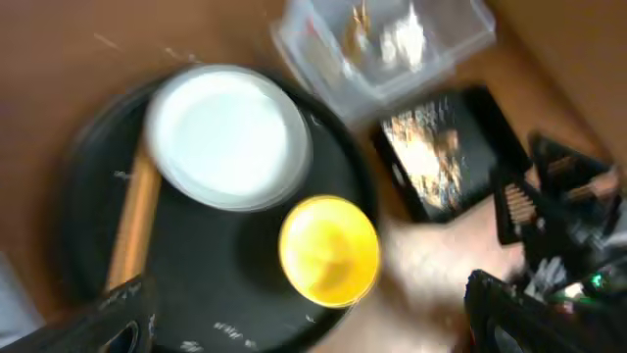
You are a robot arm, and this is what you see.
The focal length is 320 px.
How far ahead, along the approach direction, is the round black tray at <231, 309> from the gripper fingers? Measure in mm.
177 millimetres
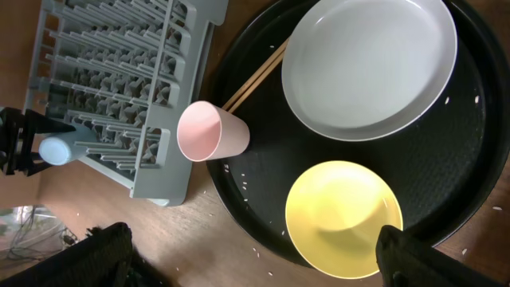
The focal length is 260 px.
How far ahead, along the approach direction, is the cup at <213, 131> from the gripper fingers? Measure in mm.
261 millimetres
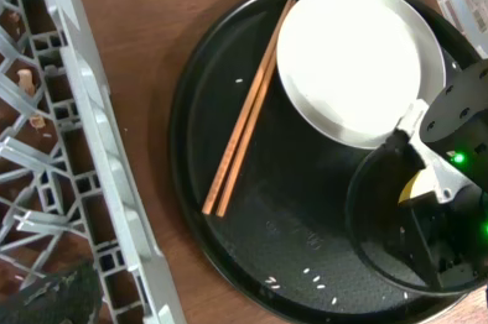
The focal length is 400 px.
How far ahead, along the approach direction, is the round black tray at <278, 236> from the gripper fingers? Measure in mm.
227 millimetres
